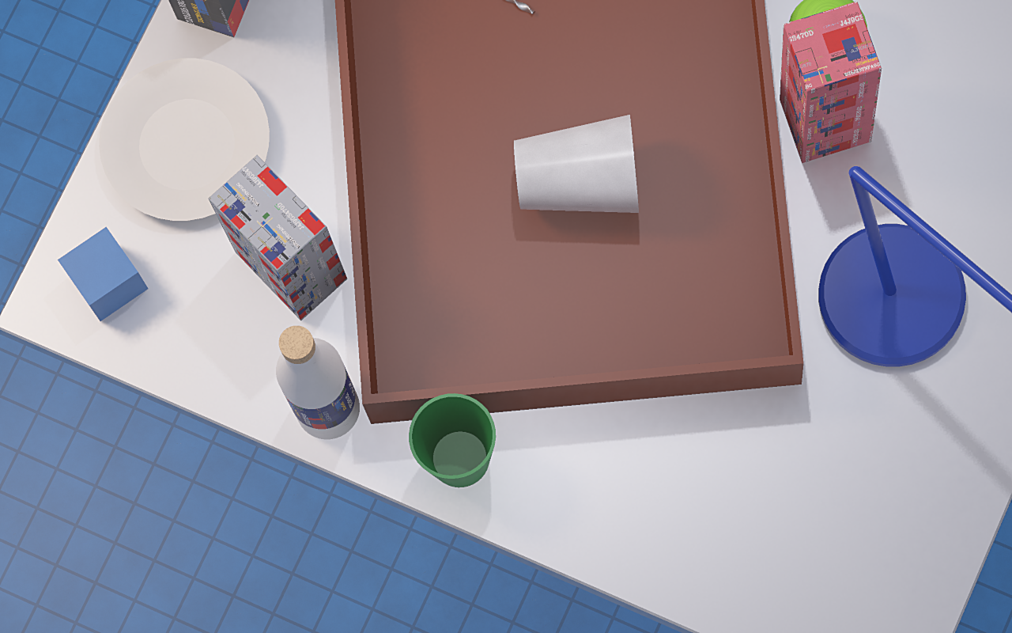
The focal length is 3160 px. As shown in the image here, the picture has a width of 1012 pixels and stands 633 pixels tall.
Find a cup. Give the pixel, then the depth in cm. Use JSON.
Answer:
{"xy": [453, 439], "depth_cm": 292.2}

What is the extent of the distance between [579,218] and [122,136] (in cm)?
44.4

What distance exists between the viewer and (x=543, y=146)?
291.3 centimetres

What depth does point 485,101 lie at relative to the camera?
9.881ft

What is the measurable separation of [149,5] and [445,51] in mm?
1001

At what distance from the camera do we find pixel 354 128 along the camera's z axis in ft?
9.698

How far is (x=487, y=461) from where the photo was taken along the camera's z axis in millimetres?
2837

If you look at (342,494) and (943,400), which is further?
(342,494)

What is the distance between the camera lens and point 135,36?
12.897 ft

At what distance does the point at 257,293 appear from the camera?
2977 mm

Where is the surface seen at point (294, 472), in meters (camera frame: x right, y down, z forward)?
(-0.252, 0.186, 3.765)

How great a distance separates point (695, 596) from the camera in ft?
9.421

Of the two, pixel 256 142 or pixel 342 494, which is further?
pixel 342 494

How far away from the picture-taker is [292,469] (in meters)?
3.767

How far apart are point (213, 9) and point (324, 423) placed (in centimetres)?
41.7

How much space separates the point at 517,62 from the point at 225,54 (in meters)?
0.282

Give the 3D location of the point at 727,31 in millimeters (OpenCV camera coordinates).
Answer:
(211, -272, 3015)
